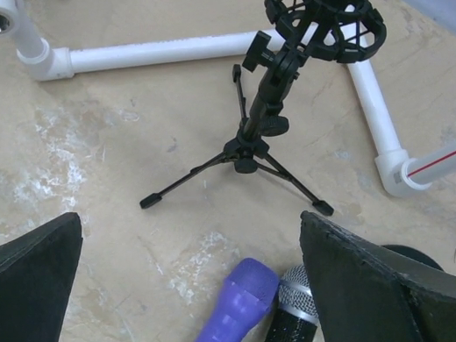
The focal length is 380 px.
The sideways correction needed to align the end effector with the microphone located at x=252, y=281 is 2 in right.
Only counting the approach direction, the microphone located at x=252, y=281 is forward of the fingertip plane by 3 in.
